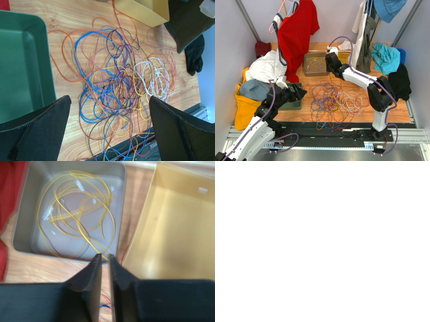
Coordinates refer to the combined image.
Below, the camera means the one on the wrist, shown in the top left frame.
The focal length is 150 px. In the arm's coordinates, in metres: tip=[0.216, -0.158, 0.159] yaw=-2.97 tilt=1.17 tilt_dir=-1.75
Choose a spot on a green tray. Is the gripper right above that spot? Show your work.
Green tray: pixel (15, 60)
Spot straight below the gripper: (57, 102)
Error right in the image ≈ -0.072 m
Error up in the image ≈ 0.063 m
Image right, in the arm's axes = (cos(yaw), sin(yaw)) = (cos(-2.97), sin(-2.97)) = (-0.985, -0.171)
Image up, in the arm's axes = (-sin(yaw), cos(yaw)) = (0.171, -0.985)
Move = error right * image right + error up * image up = -0.072 * (-0.985, -0.171) + 0.063 * (0.171, -0.985) = (0.082, -0.050) m
New position = tip + move = (0.216, -0.158) + (0.082, -0.050) = (0.298, -0.208) m
Length of the move = sqrt(0.082^2 + (-0.050)^2) = 0.096 m
Lined up (within 0.02 m)? 0.096 >= 0.02, so no
